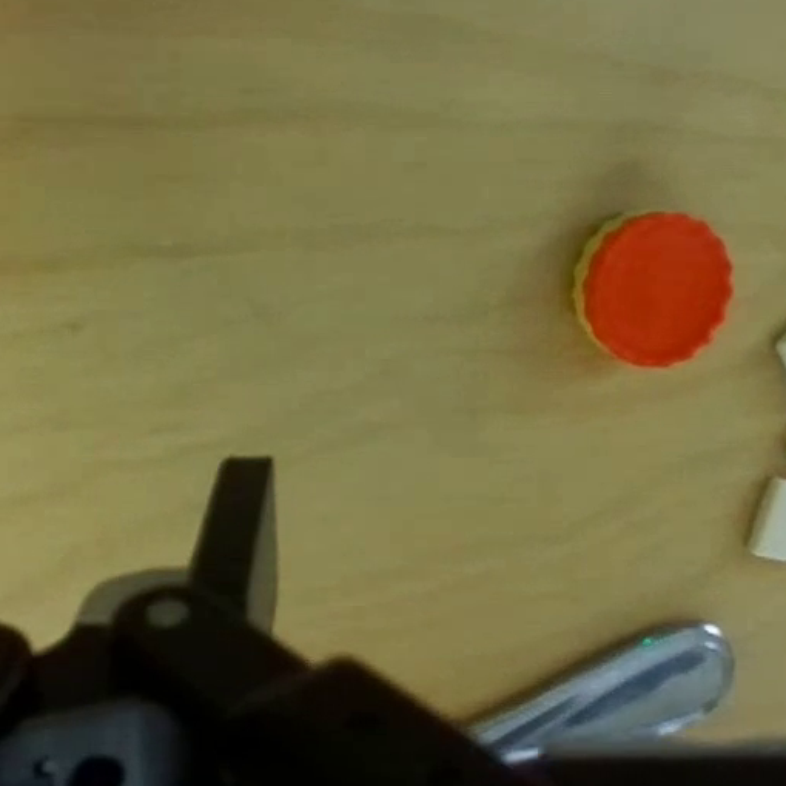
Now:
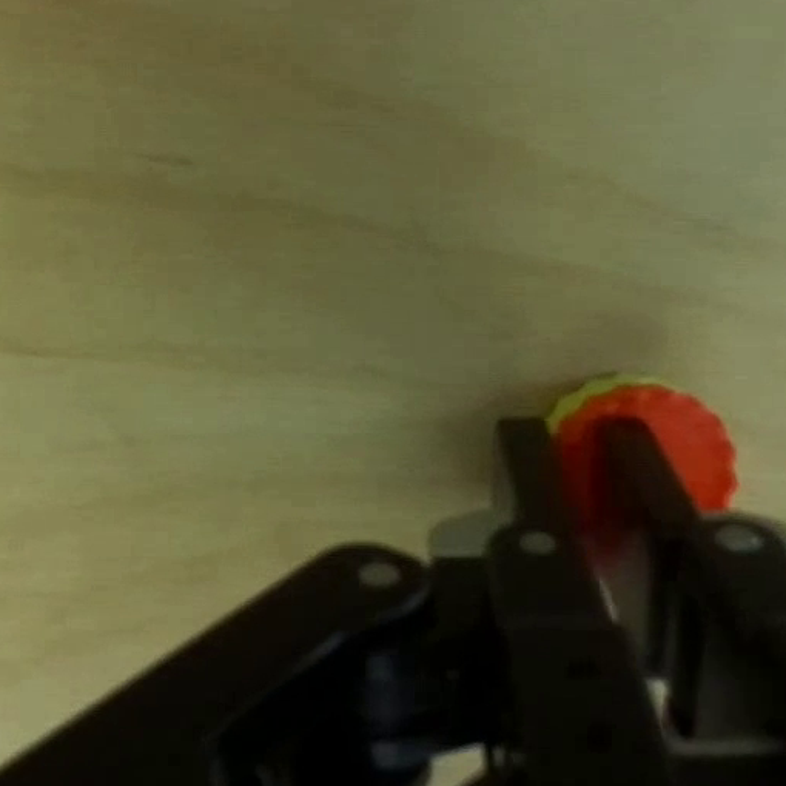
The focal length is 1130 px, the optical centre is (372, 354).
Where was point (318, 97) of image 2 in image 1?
[355, 24]
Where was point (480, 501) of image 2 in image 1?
[529, 316]
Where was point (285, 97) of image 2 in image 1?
[332, 28]
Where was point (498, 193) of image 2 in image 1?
[500, 73]
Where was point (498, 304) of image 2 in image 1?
[515, 159]
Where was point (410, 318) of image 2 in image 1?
[452, 181]
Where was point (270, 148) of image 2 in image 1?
[327, 69]
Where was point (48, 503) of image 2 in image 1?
[211, 371]
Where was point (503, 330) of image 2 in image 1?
[522, 179]
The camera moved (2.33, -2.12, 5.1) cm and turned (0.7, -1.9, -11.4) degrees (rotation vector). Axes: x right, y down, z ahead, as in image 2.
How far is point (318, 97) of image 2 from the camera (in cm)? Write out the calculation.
Same point in image 1: (355, 24)
Lens distortion: small
Without the rotation = (355, 24) rotated by (-0.7, 1.9, 11.4) degrees = (456, 45)
Shift in x = 456 - 318 = 138 px
Pixels from centre = 456 - 372 = 84 px
Depth = (focal length * move right - pixels from centre * move ahead) / shift = (1130 * 2.33 - 84 * 5.1) / 138 = (2632.9 - 428.4) / 138 = 2204.5 / 138 = 16.0 cm
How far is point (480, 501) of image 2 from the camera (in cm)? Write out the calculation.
Same point in image 1: (529, 316)
Lens distortion: small
Without the rotation = (529, 316) rotated by (-0.7, 1.9, 11.4) degrees = (570, 365)
Shift in y = 365 - 501 = -136 px
Pixels from centre = 365 - 354 = 11 px
Depth = (focal length * move down - pixels from centre * move ahead) / shift = (1130 * (-2.12) - 11 * 5.1) / (-136) = (-2395.6 - 56.1) / (-136) = -2451.7 / (-136) = 18.0 cm
